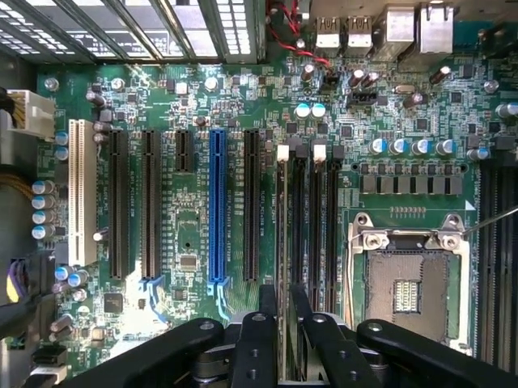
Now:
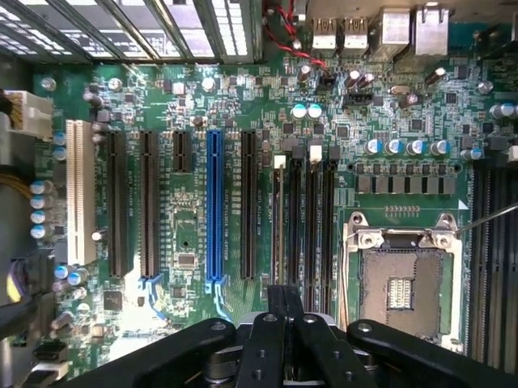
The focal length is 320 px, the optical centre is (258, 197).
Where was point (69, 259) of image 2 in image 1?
[69, 259]
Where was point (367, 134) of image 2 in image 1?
[371, 134]
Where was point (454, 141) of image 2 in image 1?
[460, 141]
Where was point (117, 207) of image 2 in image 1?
[119, 207]
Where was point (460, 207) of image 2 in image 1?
[466, 207]
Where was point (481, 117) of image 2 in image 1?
[487, 116]
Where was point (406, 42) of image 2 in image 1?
[411, 40]
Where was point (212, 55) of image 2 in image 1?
[215, 54]
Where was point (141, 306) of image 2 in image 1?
[141, 309]
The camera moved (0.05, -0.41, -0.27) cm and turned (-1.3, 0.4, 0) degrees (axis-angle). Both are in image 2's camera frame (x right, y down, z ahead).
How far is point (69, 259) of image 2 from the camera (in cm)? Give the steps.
Match in image 1: (69, 259)
Lens distortion: small
Corrected for the turn = (69, 259) rotated by (1.3, -0.4, 0) degrees = (67, 252)
Parallax in y = 252 − 259 = -7 px, too small to triangulate
Depth ≈ 18.7 cm
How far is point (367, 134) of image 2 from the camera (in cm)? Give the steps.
Match in image 1: (371, 134)
Lens distortion: small
Corrected for the turn = (371, 134) rotated by (1.3, -0.4, 0) degrees = (369, 127)
Parallax in y = 127 − 134 = -7 px, too small to triangulate
Depth ≈ 19.6 cm
